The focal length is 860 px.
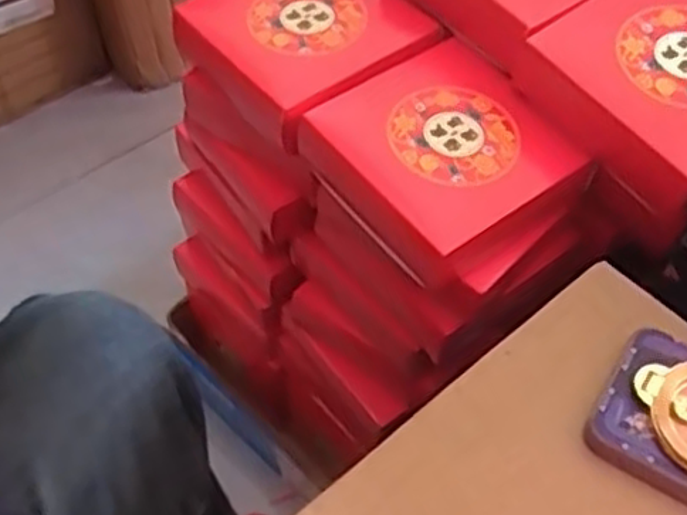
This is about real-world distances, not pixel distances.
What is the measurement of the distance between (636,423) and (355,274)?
10.66 inches

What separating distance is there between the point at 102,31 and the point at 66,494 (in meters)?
0.845

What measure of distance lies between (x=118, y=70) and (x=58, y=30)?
0.105m

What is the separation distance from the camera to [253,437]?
0.784 metres

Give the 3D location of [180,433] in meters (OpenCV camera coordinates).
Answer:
(-0.081, 0.088, 0.427)

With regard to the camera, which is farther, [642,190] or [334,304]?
[334,304]

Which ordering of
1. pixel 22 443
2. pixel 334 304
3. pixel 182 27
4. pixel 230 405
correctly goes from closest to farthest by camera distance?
pixel 22 443 → pixel 182 27 → pixel 334 304 → pixel 230 405

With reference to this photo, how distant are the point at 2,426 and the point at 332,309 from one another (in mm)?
310

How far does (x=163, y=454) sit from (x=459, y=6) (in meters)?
0.329

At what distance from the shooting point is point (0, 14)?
102.0cm

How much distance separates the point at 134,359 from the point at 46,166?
0.736 m

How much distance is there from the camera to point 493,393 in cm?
41.6

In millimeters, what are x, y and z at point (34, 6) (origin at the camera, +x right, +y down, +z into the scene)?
(-373, -304, 1040)

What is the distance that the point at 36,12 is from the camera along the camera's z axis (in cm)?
104.6

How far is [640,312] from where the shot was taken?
437 millimetres

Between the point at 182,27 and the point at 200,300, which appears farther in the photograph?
the point at 200,300

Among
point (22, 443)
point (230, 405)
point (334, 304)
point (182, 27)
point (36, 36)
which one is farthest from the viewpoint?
point (36, 36)

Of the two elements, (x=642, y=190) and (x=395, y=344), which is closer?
(x=642, y=190)

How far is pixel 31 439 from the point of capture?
39.3cm

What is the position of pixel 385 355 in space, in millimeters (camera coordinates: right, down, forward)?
(32, 76, 665)

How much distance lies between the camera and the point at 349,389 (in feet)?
2.300

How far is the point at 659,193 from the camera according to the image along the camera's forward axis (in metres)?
0.490

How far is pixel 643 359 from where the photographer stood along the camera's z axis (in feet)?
1.354
